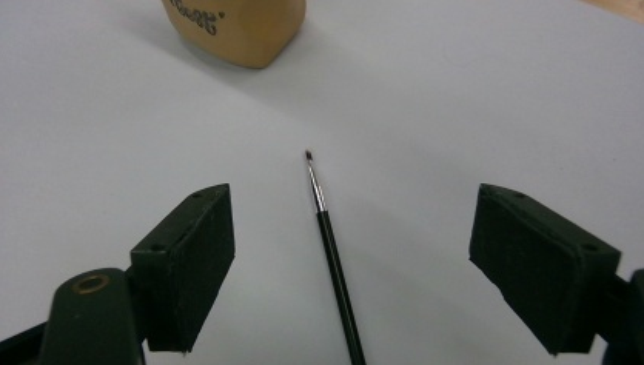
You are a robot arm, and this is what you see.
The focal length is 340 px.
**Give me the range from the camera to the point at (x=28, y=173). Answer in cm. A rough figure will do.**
About 17 centimeters from the camera.

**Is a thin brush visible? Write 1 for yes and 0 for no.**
1

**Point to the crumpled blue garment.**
This photo doesn't show any crumpled blue garment.

